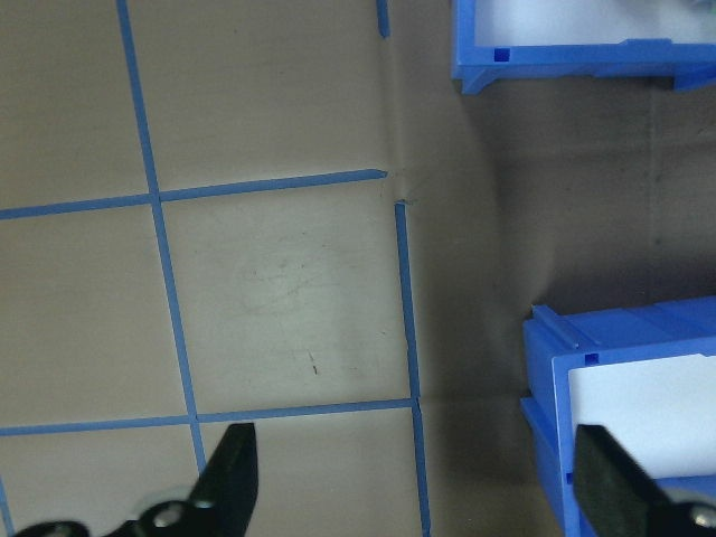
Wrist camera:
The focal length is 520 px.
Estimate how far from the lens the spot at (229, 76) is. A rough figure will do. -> 487 mm
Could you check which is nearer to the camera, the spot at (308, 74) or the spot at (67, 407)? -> the spot at (308, 74)
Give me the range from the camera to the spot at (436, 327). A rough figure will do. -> 523 mm
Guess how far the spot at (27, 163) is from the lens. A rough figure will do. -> 512 mm
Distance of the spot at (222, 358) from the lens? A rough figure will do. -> 542 mm
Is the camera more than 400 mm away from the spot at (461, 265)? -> yes
